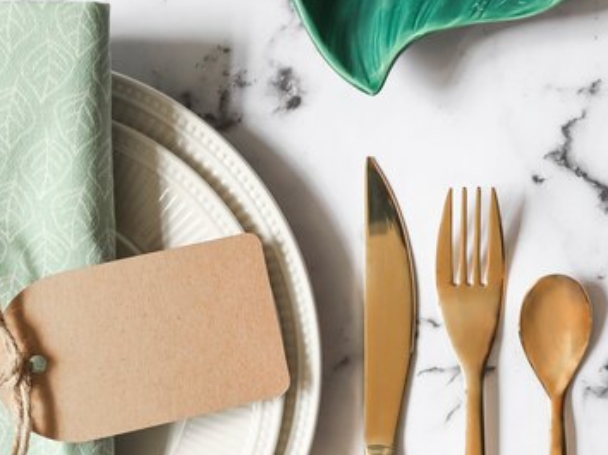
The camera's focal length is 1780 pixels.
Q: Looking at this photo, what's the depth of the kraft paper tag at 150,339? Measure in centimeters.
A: Looks like 64.1cm.
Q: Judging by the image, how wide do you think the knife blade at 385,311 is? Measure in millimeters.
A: Best guess: 18mm.
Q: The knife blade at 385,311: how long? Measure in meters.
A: Estimated 0.108m.
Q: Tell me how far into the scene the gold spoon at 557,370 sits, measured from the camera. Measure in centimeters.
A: Its depth is about 67.4cm.
